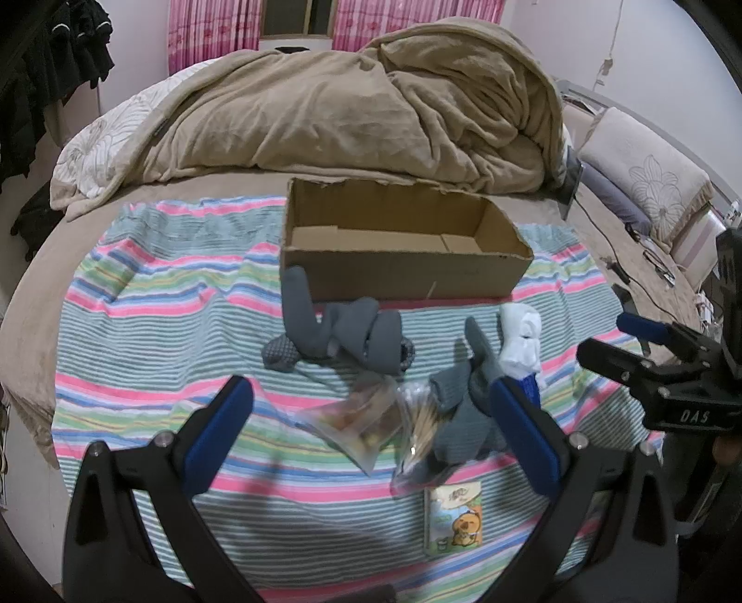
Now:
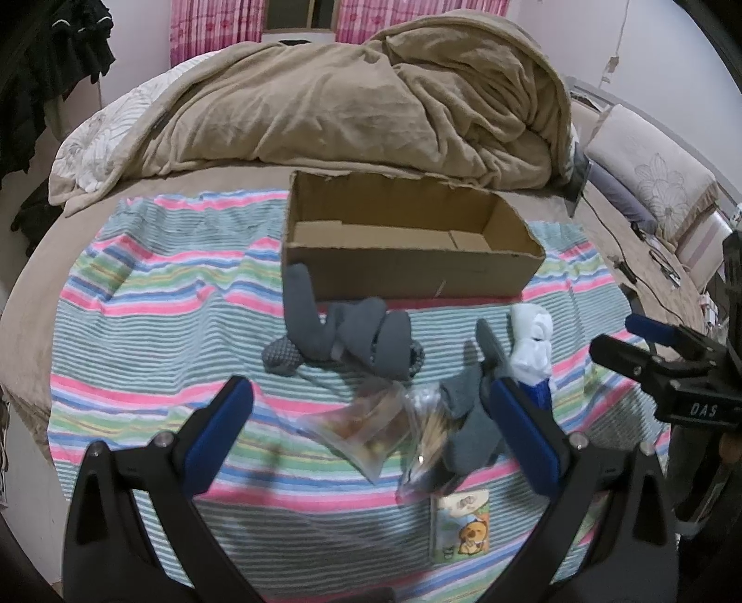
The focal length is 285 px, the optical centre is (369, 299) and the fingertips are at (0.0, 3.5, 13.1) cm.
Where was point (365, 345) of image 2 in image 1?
[358, 342]
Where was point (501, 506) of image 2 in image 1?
[494, 499]
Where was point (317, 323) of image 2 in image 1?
[314, 322]
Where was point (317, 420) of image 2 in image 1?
[314, 413]
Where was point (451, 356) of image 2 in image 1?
[442, 353]
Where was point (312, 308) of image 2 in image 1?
[309, 308]
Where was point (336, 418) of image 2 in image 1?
[332, 411]
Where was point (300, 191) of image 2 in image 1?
[297, 197]
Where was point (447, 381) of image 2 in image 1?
[437, 376]
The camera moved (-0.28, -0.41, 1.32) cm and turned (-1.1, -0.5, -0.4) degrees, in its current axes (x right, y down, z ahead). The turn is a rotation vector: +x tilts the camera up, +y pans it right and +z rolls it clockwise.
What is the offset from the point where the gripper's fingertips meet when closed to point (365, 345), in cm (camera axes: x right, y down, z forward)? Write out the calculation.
Same point in image 1: (358, 342)
Lens distortion: small
With the camera's turn undone = (358, 342) rotated by (1.1, 0.5, 0.4) degrees = (360, 336)
Shift in y = 336 - 345 = -9 px, too small to triangulate
Estimated depth ~ 18.1 cm
Right of the camera = (x - centre x) * depth / focal length = (365 - 369) * 18.1 / 285 = -0.3 cm
Down from the camera = (y - centre y) * depth / focal length = (345 - 299) * 18.1 / 285 = 2.9 cm
From the fingertips = (right, down, depth) - fingertips = (-0.3, 2.9, 18.1) - (0.0, 3.5, 13.1) = (-0.3, -0.6, 5.0) cm
If I closed now, would that point be between the fingertips? no
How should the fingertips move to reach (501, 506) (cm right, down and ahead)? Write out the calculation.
Same point in image 1: (494, 499)
Lens distortion: too large to triangulate
Estimated depth ~ 17.7 cm
Right of the camera ~ 11.4 cm
Down from the camera ~ 17.8 cm
From the fingertips = (right, down, depth) - fingertips = (11.4, 17.8, 17.7) - (0.0, 3.5, 13.1) = (11.4, 14.3, 4.6) cm
If I closed now, would that point be between the fingertips? no
